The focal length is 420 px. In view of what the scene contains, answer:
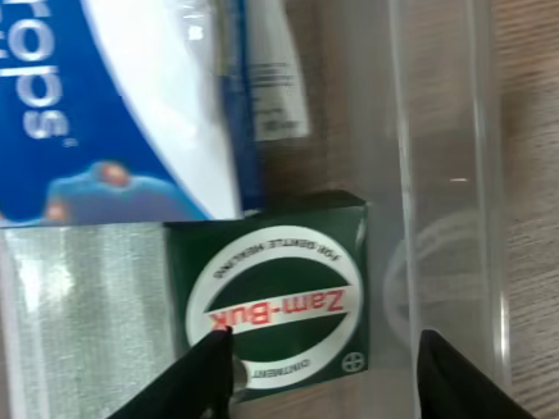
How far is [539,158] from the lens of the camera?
173 millimetres

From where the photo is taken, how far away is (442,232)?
173mm

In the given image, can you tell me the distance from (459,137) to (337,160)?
55mm

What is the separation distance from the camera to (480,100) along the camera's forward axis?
17.1 centimetres

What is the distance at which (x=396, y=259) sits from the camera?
0.567 ft

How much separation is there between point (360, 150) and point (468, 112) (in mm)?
51

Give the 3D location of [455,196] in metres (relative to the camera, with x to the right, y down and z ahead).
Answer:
(0.076, -0.006, 0.173)

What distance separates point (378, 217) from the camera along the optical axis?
17.2cm

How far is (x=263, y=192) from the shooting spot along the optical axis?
0.557 ft

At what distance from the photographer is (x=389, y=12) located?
0.168 m

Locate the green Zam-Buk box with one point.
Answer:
[282, 299]

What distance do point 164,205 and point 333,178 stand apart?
8.9 cm

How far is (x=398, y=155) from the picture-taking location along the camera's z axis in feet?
0.561

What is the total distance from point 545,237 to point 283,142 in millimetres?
125

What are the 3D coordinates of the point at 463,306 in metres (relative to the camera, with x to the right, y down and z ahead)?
(0.081, 0.043, 0.175)
